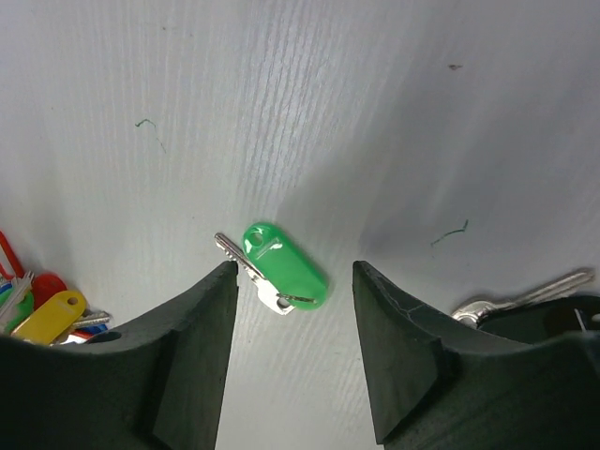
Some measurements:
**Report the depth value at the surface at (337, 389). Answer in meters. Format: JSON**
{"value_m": 0.204}

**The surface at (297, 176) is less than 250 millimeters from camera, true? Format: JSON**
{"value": true}

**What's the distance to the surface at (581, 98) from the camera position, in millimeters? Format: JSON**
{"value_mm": 104}

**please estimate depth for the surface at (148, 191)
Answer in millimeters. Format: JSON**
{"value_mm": 181}

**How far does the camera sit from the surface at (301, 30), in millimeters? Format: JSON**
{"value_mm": 121}

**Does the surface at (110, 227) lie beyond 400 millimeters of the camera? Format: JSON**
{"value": false}

